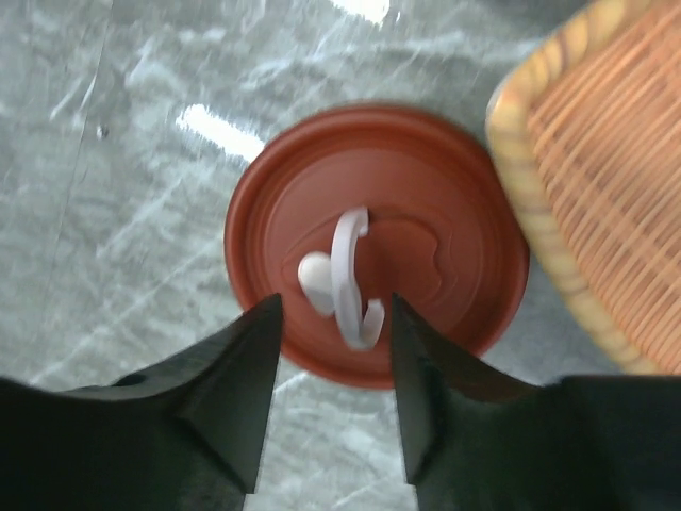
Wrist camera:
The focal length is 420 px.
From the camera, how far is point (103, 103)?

168 millimeters.

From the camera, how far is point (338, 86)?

150 millimeters.

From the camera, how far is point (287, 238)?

160 millimeters.

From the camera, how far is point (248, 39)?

149 millimeters.

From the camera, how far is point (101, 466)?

48 millimeters.

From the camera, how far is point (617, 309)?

142 millimeters.

